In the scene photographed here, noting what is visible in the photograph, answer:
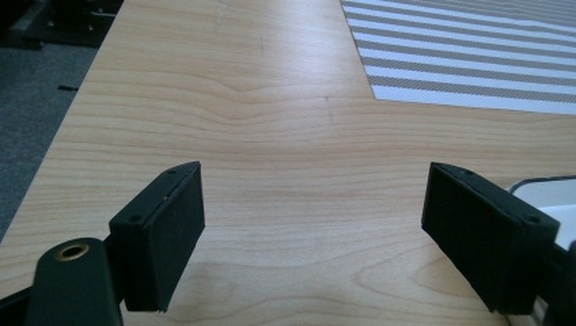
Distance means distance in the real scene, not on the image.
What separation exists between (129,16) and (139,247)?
212 millimetres

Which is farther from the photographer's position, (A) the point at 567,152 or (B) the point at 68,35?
(B) the point at 68,35

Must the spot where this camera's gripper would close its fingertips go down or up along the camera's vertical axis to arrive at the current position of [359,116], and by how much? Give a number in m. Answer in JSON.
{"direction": "up", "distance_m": 0.038}

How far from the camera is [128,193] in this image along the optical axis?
13.5cm

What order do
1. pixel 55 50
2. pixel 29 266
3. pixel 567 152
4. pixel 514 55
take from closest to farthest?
1. pixel 29 266
2. pixel 567 152
3. pixel 514 55
4. pixel 55 50

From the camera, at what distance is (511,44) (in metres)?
0.291

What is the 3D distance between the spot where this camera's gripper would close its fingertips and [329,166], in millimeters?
52

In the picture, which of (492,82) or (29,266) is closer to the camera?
(29,266)

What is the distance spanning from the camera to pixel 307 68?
212mm

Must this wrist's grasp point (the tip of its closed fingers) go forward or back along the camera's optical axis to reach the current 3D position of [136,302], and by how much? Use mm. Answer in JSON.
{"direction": "back", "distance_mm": 46}

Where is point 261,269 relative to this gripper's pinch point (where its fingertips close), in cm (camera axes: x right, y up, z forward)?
(-2.1, -3.8, 1.2)

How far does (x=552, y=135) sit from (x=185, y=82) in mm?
262

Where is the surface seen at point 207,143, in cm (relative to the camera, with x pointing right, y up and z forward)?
(-4.4, 1.1, 15.9)

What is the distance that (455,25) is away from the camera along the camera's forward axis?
294mm

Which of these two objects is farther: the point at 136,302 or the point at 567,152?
the point at 567,152

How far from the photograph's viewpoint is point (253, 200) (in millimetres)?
144

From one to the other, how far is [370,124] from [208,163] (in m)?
0.104

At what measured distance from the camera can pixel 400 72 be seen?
0.228 m

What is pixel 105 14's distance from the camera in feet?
4.340

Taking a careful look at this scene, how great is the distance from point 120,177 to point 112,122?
3.6 cm

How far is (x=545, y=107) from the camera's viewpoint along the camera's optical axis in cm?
23.4

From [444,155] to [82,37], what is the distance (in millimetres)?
1496

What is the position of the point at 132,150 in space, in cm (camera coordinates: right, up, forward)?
(-7.9, 0.7, 14.9)

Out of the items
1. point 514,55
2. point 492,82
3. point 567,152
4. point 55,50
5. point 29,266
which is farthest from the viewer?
point 55,50

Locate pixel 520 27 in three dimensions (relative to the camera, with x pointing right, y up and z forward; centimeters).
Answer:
(25.3, 14.7, 31.8)

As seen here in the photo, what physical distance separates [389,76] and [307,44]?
2.66 inches

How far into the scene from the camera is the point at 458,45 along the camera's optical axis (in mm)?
270
